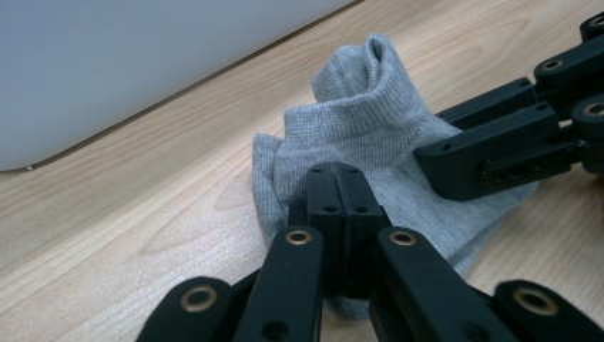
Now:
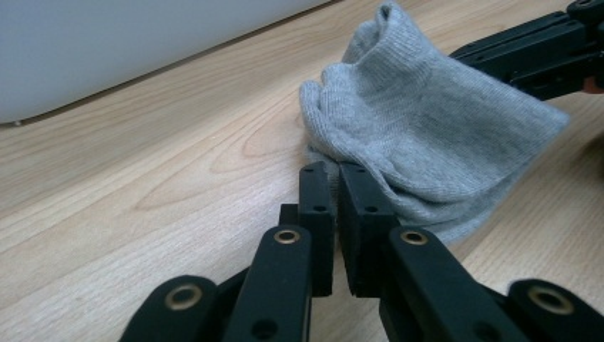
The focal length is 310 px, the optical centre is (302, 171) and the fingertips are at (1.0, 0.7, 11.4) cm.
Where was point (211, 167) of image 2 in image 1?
[217, 203]
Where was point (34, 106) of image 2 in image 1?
[44, 148]
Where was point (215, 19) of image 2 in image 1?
[217, 44]
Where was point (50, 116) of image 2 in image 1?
[61, 157]
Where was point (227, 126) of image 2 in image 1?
[232, 156]
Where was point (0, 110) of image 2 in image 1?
[12, 157]
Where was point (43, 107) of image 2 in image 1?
[53, 149]
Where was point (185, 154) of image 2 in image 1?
[191, 190]
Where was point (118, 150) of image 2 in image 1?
[125, 189]
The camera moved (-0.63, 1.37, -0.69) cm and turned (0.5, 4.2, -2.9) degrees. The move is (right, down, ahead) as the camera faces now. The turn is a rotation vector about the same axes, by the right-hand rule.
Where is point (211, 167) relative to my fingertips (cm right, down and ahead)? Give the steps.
Same point in image 1: (217, 203)
Lens distortion: small
Without the rotation = (217, 203) rotated by (-0.5, -4.2, 2.9) degrees = (190, 201)
Shift in y = 201 − 167 = 34 px
Pixels from centre = 201 − 171 = 30 px
Depth = (focal length × move down − pixels from centre × move ahead) / shift = (310 × 1.37 − 30 × (-0.69)) / 34 = (424.7 − (-20.7)) / 34 = 445.4 / 34 = 13.1 cm
Right of the camera = (x − centre x) × depth / focal length = (211 − 302) × 13.1 / 310 = -3.8 cm
Down from the camera = (y − centre y) × depth / focal length = (167 − 171) × 13.1 / 310 = -0.2 cm
Offset = (right, down, depth) − fingertips = (-3.8, -0.2, 13.1) − (1.0, 0.7, 11.4) = (-4.8, -0.9, 1.7) cm
Between the fingers? no
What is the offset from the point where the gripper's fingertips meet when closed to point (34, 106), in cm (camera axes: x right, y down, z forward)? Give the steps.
Same point in image 1: (44, 148)
Lens distortion: small
Without the rotation = (44, 148) rotated by (-0.5, -4.2, 2.9) degrees = (5, 135)
Shift in x = 5 − 34 = -29 px
Pixels from centre = 5 − 302 = -297 px
Depth = (focal length × move right − pixels from centre × move ahead) / shift = (310 × (-0.63) − (-297) × (-0.69)) / (-29) = (-195.3 − 204.93) / (-29) = -400.23 / (-29) = 13.8 cm
Right of the camera = (x − centre x) × depth / focal length = (34 − 302) × 13.8 / 310 = -11.9 cm
Down from the camera = (y − centre y) × depth / focal length = (106 − 171) × 13.8 / 310 = -2.9 cm
Offset = (right, down, depth) − fingertips = (-11.9, -2.9, 13.8) − (1.0, 0.7, 11.4) = (-12.9, -3.6, 2.4) cm
Between the fingers? no
